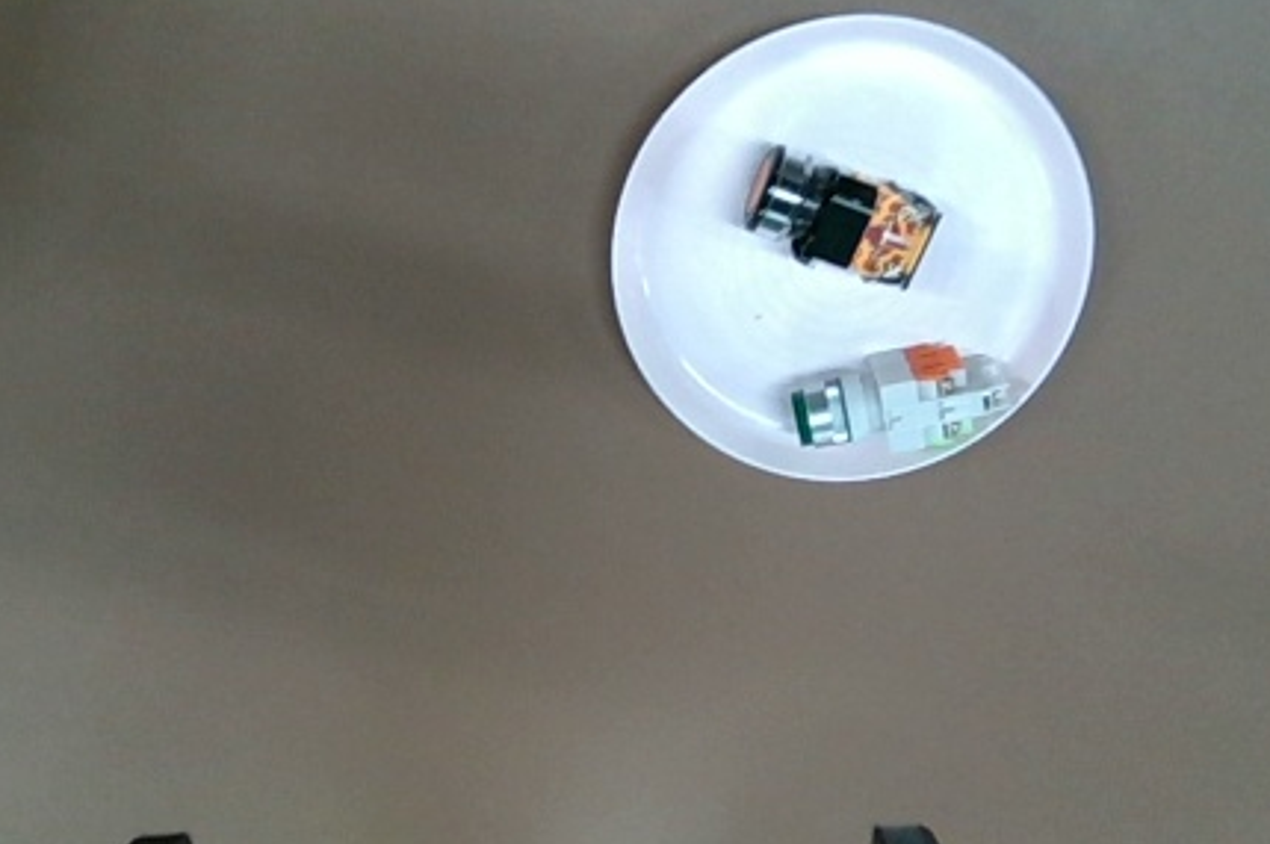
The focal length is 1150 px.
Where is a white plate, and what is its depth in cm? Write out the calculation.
Location: (902, 98)
Opposite edges: (612, 247), (1091, 247)
Apparent size = 1091 - 612 = 479 px
True size ≈ 18.5 cm
Distance from the camera = focal length * true size / apparent size = 1150 * 18.5 / 479 = 44.4 cm
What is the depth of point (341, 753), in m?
0.576
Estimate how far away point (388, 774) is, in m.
0.579
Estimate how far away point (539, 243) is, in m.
0.468
